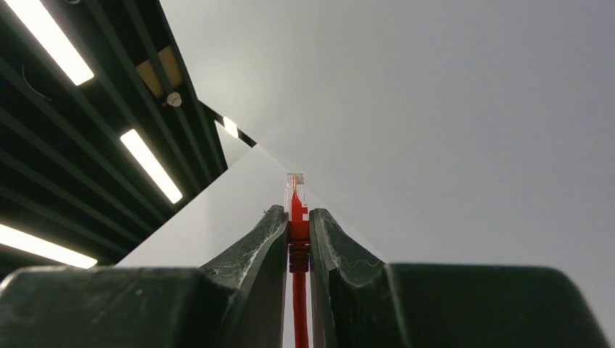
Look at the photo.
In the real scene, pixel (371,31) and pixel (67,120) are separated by 183 cm, point to point.
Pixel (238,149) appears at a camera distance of 125 cm.
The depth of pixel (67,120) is 164 cm.
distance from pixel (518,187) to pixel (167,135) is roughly 229 cm
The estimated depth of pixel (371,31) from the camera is 39 cm.
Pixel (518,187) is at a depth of 39 cm.
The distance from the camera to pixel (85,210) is 217 cm.
